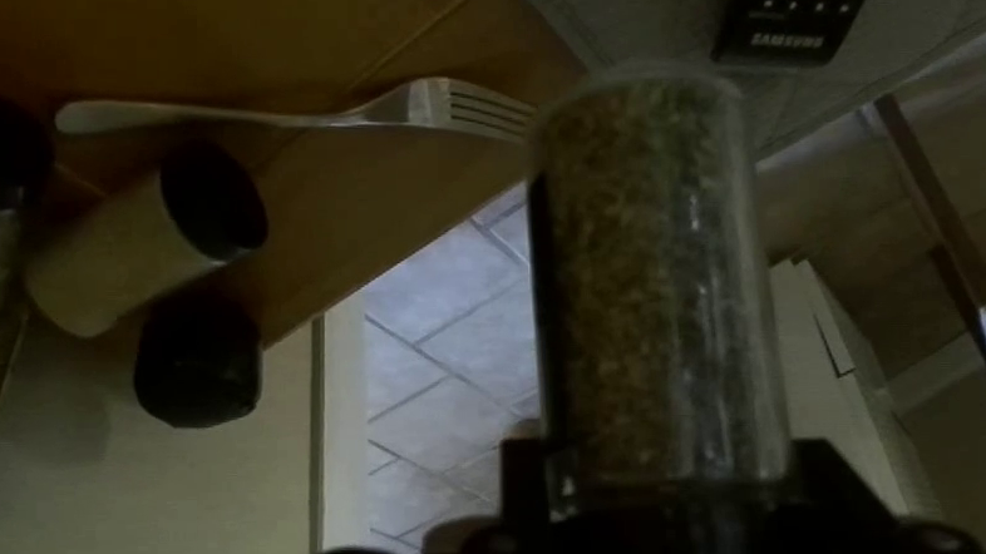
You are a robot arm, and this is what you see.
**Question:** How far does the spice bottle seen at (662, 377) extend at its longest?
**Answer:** Best guess, 0.07 m.

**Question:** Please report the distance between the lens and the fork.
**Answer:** I'd estimate 0.34 m.

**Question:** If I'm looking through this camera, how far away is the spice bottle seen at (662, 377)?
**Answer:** It's roughly 0.15 m from the lens.

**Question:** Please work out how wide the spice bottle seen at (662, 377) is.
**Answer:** About 0.04 m across.

